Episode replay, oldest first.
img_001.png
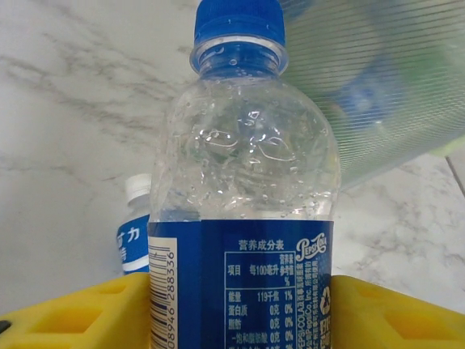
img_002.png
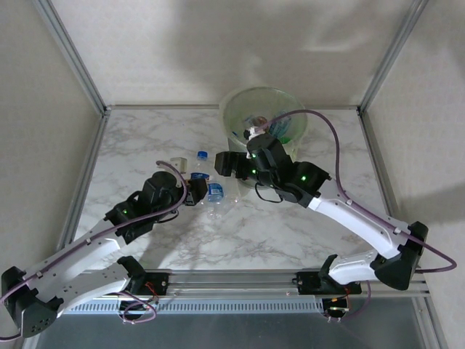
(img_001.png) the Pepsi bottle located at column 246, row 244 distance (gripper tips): 30 millimeters.
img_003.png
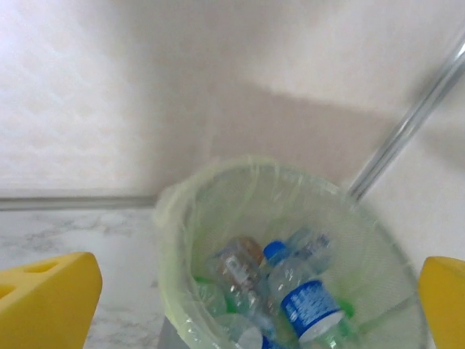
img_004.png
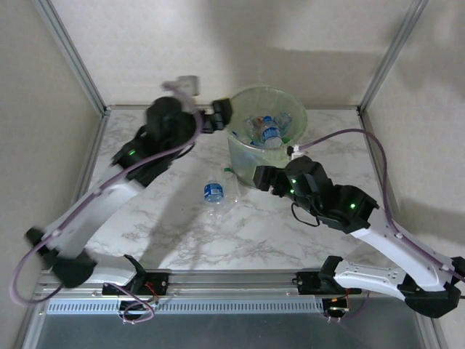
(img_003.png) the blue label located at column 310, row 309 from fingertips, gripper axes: Right by 53 millimeters, down by 214 millimeters, forward by 150 millimeters.
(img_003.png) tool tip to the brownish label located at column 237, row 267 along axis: 200 millimeters.
